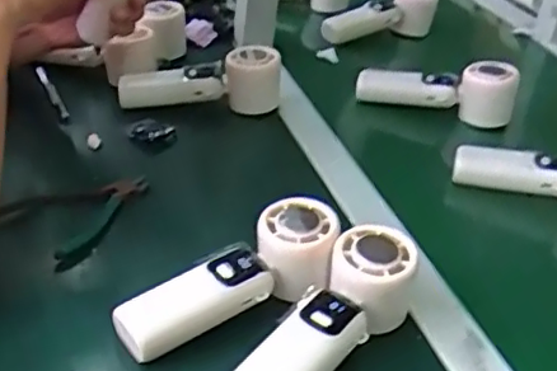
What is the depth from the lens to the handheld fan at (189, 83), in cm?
76.6
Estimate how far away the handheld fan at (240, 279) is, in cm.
49.5
